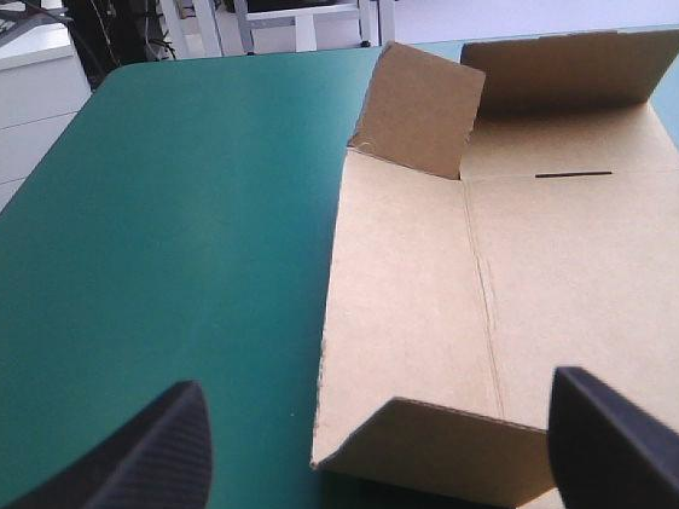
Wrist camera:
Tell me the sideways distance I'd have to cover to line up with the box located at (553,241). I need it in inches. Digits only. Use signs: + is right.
5.2

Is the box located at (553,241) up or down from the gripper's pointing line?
down

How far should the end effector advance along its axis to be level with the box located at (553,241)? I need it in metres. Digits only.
0.302

